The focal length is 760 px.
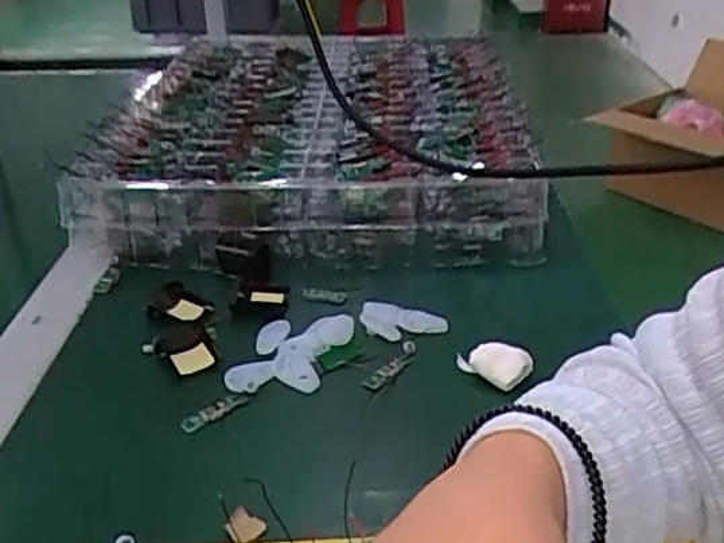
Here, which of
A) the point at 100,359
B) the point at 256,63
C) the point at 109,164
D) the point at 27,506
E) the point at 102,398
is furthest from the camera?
the point at 256,63

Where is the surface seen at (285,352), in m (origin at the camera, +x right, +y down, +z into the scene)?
(-0.052, 0.056, 0.519)

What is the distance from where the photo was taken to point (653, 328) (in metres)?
0.352

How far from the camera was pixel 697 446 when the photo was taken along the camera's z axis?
31.0cm

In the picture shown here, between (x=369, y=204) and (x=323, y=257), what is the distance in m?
0.062

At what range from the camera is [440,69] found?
3.133 feet

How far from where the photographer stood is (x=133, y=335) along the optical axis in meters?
0.542

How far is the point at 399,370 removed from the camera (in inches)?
19.90

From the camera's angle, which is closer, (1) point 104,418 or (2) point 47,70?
(1) point 104,418

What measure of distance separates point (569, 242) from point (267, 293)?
25.2 cm

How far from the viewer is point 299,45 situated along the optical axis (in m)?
1.054

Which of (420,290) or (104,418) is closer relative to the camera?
(104,418)

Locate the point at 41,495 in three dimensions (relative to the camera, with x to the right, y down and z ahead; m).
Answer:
(-0.178, 0.124, 0.419)

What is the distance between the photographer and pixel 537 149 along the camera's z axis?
637 mm

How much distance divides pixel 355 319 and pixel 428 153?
197mm

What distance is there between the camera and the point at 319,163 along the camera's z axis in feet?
2.171

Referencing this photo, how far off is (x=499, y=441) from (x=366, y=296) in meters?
0.360

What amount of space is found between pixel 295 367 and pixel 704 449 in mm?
268

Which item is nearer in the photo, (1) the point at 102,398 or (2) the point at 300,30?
(1) the point at 102,398

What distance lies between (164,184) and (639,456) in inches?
17.75

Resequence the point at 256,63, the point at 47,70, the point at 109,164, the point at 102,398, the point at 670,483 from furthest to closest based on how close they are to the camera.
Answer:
the point at 47,70 → the point at 256,63 → the point at 109,164 → the point at 102,398 → the point at 670,483

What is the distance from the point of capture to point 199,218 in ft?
2.059

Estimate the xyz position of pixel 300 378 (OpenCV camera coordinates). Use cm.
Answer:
(-4.0, 7.0, 49.7)
